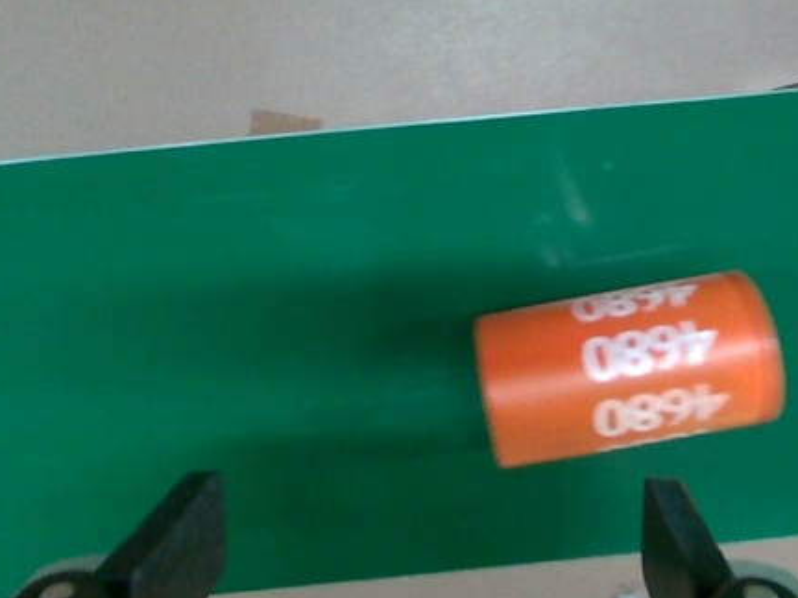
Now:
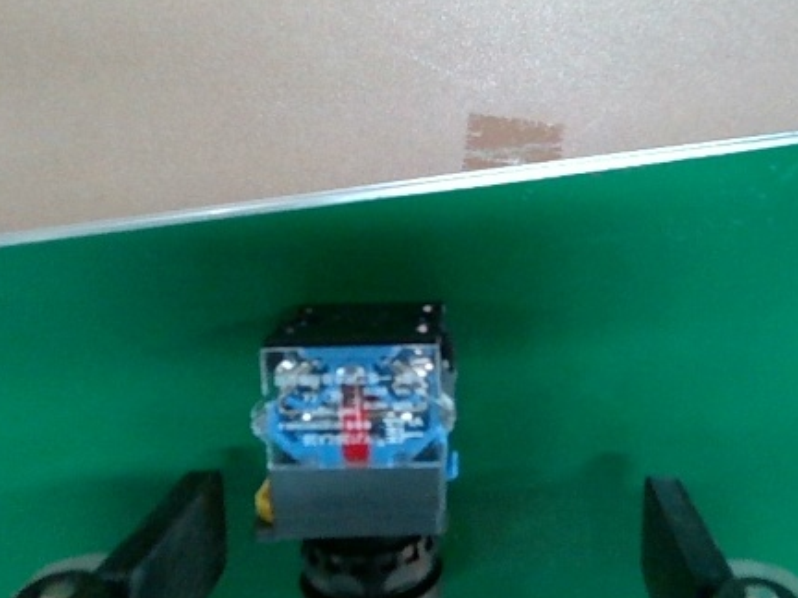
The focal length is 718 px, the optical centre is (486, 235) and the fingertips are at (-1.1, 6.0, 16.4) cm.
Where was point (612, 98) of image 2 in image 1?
[359, 100]
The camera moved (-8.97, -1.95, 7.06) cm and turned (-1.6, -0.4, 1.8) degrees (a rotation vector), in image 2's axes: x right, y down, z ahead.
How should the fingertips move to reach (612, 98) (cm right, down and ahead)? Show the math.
In image 1: (359, 100)
Lens distortion: small
Without the rotation = (359, 100) rotated by (1.6, 0.4, -1.8) degrees = (359, 83)
Shift in x = 359 - 612 = -253 px
Pixels from centre = 359 - 486 = -127 px
Depth = (focal length * move right - pixels from centre * move ahead) / shift = (718 * (-8.97) - (-127) * 7.06) / (-253) = (-6440.46 - (-896.62)) / (-253) = -5543.84 / (-253) = 21.9 cm
Right of the camera = (x - centre x) * depth / focal length = (612 - 486) * 21.9 / 718 = 3.8 cm
Down from the camera = (y - centre y) * depth / focal length = (98 - 235) * 21.9 / 718 = -4.2 cm
Offset = (right, down, depth) - fingertips = (3.8, -4.2, 21.9) - (-1.1, 6.0, 16.4) = (4.9, -10.2, 5.5) cm
Would closing now pinch that exact spot? no
